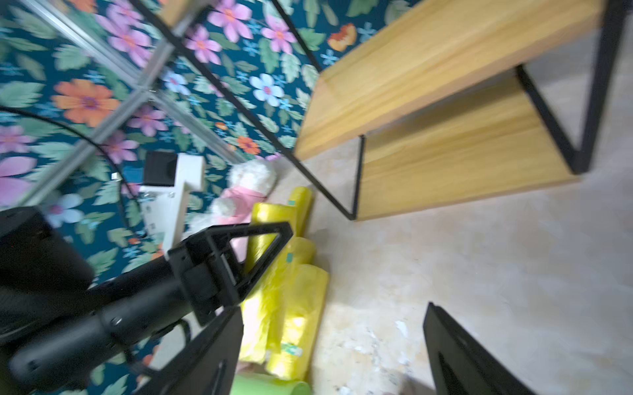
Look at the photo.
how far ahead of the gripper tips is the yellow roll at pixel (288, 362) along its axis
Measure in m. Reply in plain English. 0.101 metres in the pointing direction.
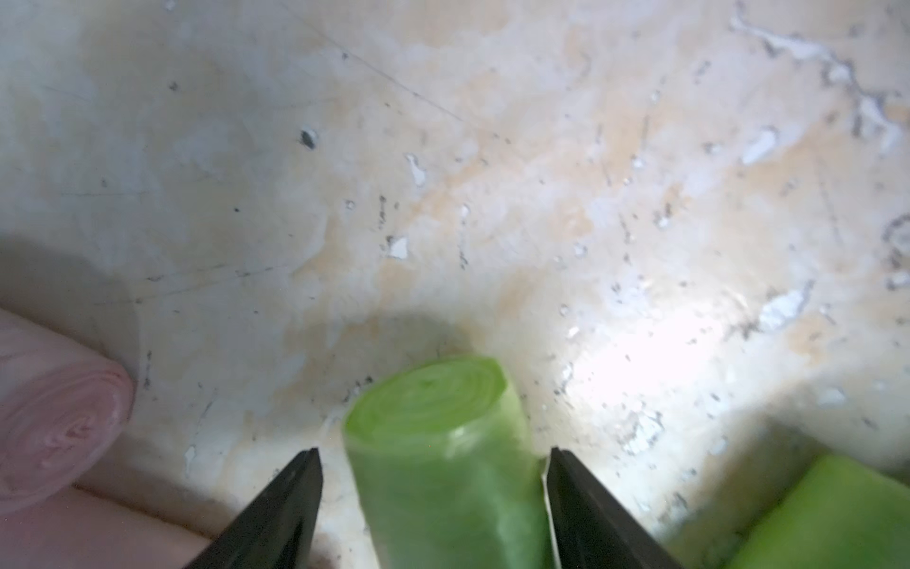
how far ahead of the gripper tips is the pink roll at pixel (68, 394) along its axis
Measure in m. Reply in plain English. 0.017 metres in the pointing direction.
